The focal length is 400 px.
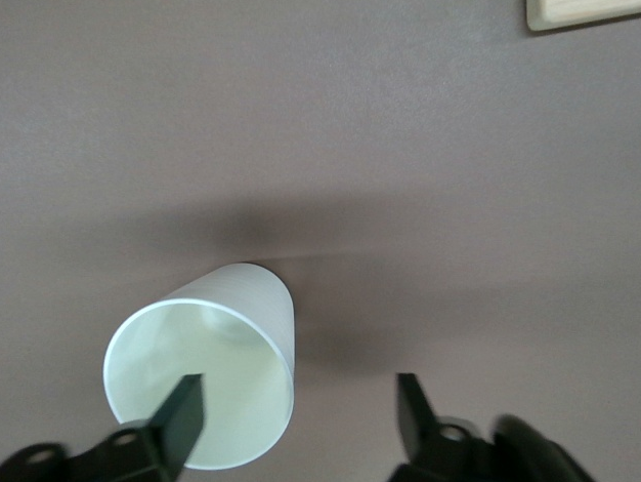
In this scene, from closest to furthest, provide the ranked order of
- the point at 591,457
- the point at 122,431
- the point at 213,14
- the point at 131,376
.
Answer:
1. the point at 122,431
2. the point at 131,376
3. the point at 213,14
4. the point at 591,457

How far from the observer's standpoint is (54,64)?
20.5 centimetres

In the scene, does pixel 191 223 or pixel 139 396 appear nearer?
pixel 139 396

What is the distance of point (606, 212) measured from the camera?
208 millimetres

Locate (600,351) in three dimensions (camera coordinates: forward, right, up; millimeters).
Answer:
(226, 162, -64)

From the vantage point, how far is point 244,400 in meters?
0.192

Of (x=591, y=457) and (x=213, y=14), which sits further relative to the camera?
(x=591, y=457)

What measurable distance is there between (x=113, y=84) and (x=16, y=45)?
52 mm

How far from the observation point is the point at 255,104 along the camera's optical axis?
20.5 centimetres

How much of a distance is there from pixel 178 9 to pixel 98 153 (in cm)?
8.6

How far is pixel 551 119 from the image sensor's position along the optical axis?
199 mm

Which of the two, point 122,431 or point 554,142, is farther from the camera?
point 554,142

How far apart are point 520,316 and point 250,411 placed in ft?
0.513

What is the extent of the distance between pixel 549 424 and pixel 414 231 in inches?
5.85

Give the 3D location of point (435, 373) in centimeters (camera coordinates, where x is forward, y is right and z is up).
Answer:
(23.5, 6.9, -7.9)

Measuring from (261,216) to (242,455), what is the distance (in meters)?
0.116

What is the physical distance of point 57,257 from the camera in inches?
9.06

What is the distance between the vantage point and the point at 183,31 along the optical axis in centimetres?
19.9

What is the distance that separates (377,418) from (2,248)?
24.5cm

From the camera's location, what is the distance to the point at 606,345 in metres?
0.225

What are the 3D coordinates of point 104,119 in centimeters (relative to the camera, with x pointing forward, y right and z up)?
(21.1, -11.5, 6.5)

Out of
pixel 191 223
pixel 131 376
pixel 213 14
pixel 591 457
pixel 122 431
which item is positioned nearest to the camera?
pixel 122 431

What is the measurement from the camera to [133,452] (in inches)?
4.03
